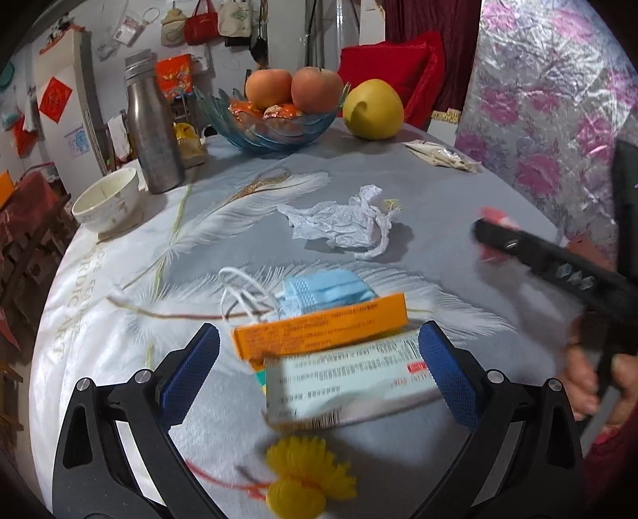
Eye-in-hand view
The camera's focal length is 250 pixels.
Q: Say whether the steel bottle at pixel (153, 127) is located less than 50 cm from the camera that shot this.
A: Yes.
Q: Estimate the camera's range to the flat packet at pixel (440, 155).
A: Approx. 38.6 cm.
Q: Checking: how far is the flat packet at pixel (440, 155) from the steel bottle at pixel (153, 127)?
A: Approx. 48.0 cm.
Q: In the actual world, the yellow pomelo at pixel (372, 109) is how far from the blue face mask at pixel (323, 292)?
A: Approx. 38.9 cm.
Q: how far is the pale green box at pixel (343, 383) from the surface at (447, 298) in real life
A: Approx. 12.8 cm.
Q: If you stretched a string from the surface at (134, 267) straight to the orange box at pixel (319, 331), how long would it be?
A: Approx. 21.9 cm.
